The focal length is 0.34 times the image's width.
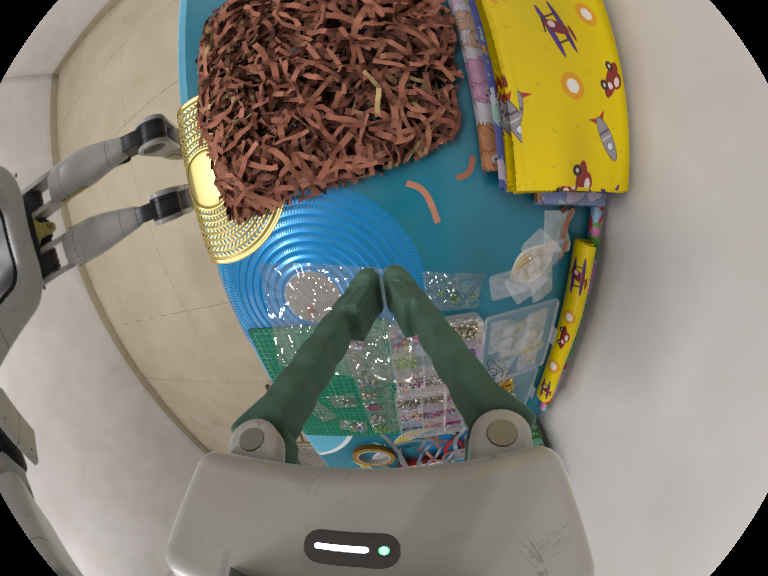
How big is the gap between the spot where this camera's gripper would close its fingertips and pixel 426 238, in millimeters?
145

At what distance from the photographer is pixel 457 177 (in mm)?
265

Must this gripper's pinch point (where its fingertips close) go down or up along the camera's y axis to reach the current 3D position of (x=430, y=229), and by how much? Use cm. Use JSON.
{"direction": "up", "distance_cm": 6.7}

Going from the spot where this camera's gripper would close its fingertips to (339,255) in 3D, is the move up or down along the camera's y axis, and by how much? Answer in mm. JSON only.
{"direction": "up", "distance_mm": 39}

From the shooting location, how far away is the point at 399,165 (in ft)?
0.857

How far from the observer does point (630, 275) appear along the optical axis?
22.4 centimetres

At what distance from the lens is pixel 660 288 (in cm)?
17.3

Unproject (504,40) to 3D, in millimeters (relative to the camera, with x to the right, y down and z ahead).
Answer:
(115, -236, 151)

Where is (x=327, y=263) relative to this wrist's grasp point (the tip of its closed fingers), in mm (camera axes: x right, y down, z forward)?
(-69, -30, 138)

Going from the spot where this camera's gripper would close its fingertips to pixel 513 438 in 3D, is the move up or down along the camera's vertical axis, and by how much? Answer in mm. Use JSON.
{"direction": "down", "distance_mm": 42}

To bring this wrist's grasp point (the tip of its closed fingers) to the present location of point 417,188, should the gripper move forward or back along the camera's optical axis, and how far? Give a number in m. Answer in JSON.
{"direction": "forward", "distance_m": 0.096}

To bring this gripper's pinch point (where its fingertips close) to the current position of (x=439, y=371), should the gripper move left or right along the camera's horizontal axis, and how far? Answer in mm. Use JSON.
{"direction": "right", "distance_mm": 25}

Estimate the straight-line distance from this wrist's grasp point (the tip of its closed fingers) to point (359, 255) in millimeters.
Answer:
142

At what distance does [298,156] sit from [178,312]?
5.317ft

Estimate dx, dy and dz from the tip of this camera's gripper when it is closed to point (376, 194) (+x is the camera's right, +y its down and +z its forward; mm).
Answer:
(-8, -103, 100)

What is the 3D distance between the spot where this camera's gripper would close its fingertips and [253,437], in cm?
12.7

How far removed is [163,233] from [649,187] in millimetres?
1727

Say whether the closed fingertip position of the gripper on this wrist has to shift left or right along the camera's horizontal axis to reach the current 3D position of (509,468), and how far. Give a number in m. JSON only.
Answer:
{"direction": "right", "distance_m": 0.028}

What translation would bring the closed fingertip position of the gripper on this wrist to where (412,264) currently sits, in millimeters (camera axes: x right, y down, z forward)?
(35, -28, 138)

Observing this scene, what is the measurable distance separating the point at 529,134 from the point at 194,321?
1740mm
